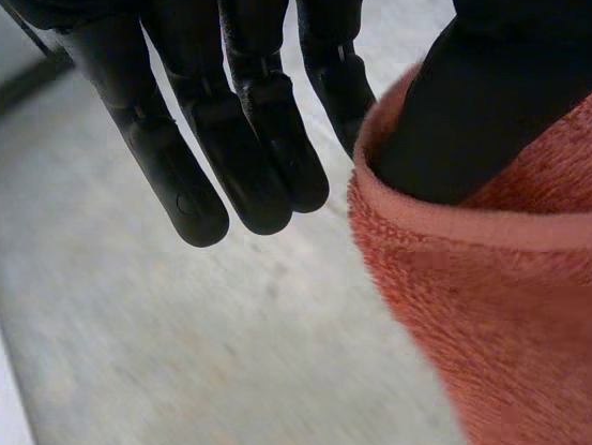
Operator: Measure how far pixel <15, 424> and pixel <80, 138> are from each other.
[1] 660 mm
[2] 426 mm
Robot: [1] 660 mm
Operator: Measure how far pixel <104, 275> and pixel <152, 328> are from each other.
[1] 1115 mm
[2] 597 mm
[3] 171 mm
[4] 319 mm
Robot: [3] 171 mm
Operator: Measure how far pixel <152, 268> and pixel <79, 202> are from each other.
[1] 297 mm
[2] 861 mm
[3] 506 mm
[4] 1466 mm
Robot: [1] 297 mm
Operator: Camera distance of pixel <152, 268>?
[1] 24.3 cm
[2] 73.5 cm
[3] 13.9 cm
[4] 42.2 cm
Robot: [2] 73.5 cm
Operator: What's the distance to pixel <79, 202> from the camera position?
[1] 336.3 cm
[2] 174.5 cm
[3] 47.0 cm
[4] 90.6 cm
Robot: [4] 90.6 cm
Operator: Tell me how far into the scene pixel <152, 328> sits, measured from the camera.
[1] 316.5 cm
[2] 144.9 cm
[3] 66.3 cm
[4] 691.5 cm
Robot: [3] 66.3 cm
